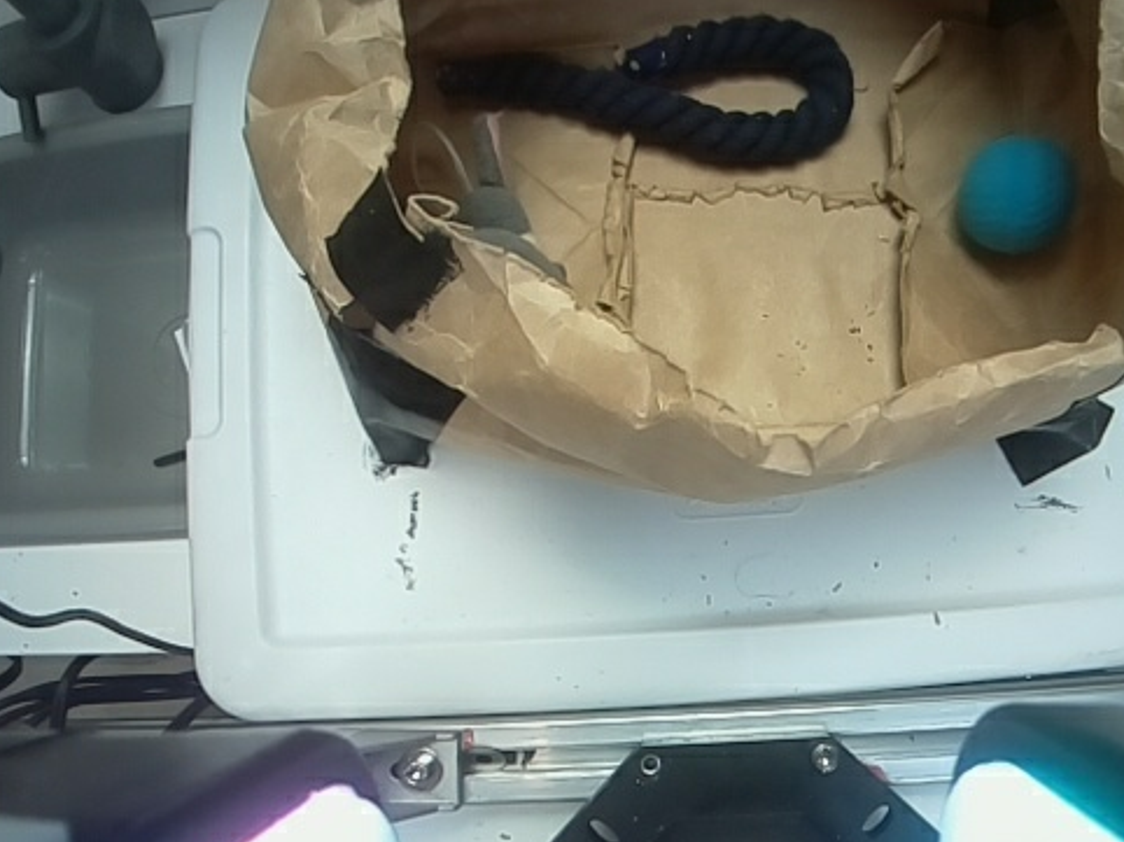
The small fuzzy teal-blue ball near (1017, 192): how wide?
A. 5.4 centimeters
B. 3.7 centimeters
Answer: B. 3.7 centimeters
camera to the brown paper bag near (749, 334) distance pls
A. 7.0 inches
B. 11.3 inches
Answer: B. 11.3 inches
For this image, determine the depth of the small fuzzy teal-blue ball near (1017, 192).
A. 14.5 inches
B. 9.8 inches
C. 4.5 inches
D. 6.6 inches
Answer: B. 9.8 inches
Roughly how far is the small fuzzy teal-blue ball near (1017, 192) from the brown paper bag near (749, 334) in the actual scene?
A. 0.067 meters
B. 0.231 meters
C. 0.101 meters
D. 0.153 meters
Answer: C. 0.101 meters
